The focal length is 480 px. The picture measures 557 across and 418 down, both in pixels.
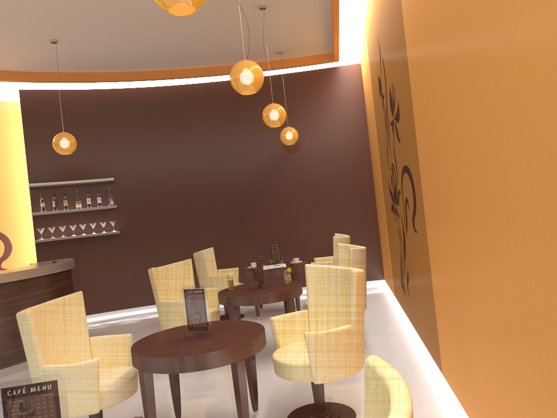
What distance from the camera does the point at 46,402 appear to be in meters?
1.50

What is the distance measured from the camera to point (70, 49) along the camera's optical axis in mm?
6710

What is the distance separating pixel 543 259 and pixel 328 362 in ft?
5.71

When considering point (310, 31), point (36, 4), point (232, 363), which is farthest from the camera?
point (310, 31)

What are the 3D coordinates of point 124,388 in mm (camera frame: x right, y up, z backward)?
(-984, -1147, -3079)

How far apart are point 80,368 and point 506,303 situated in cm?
236

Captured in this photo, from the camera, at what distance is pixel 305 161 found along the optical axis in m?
8.31

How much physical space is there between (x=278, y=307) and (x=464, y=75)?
5609 millimetres

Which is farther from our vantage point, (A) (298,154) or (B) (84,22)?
(A) (298,154)

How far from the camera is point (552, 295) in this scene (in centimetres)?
150

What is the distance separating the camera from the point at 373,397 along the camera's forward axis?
1279 millimetres

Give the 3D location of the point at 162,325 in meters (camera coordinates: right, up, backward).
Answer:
(-1.19, -1.19, -4.94)

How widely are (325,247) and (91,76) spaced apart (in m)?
4.76

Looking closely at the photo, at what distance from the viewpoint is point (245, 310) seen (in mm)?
7353

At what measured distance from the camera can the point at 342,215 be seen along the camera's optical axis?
8.26 m

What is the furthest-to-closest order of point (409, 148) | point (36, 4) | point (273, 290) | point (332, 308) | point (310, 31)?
point (310, 31), point (36, 4), point (273, 290), point (409, 148), point (332, 308)

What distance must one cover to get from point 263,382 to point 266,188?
462 cm

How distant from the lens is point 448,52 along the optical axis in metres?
2.43

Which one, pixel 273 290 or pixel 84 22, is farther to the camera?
pixel 84 22

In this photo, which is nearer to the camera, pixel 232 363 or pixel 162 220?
pixel 232 363

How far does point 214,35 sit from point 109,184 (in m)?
3.06

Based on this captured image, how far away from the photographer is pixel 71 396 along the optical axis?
2.87 meters

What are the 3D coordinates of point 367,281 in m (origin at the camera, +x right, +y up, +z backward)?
(1.51, -1.23, -8.22)
